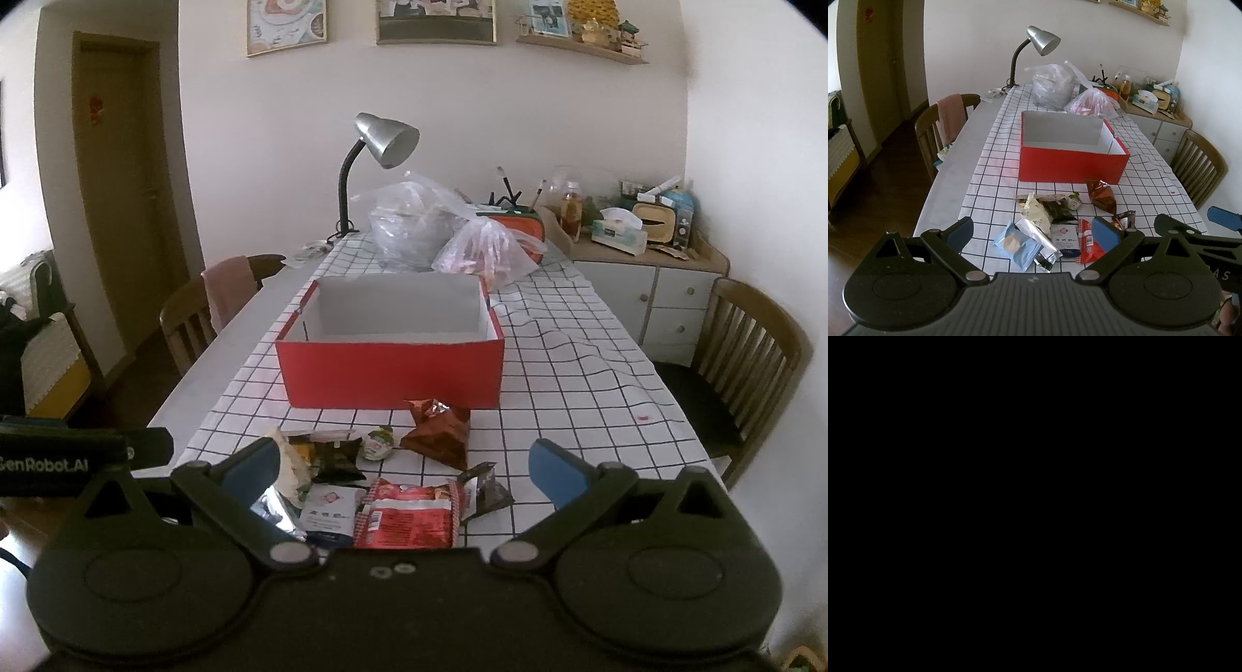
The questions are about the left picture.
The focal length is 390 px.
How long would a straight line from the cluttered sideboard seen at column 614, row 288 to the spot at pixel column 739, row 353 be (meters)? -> Approximately 0.478m.
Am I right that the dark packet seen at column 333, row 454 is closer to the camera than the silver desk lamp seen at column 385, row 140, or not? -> Yes.
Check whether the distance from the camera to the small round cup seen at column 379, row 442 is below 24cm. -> No.
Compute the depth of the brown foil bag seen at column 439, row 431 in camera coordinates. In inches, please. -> Approximately 16.0in.
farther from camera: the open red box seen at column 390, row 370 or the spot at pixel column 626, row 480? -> The open red box seen at column 390, row 370.
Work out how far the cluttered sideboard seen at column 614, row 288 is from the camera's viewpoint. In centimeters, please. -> Approximately 98.6cm.
